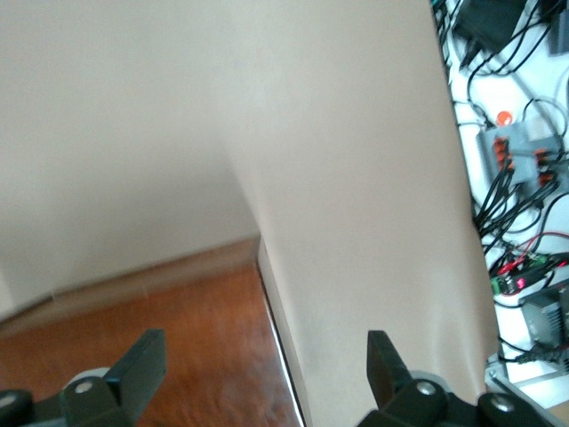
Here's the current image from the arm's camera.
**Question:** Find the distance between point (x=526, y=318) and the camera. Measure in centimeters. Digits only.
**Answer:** 59.6

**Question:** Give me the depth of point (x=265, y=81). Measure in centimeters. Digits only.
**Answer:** 53.3

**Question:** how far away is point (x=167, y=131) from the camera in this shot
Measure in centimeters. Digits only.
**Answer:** 52.9

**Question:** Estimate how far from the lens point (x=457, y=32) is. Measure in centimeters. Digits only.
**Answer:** 56.9

